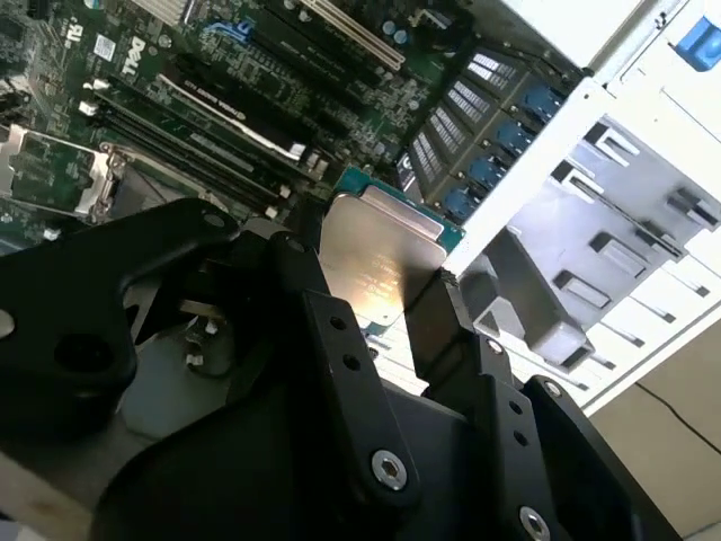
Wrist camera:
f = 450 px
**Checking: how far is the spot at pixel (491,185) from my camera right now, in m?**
Around 0.221 m

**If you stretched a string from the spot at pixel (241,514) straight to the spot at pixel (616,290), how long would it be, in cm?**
Around 45.8 cm

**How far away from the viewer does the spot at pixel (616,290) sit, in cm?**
Around 43.0 cm

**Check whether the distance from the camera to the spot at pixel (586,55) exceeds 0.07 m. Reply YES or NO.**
YES

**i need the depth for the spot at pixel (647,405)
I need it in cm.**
Around 172.3 cm

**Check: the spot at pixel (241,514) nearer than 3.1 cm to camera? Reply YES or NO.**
NO

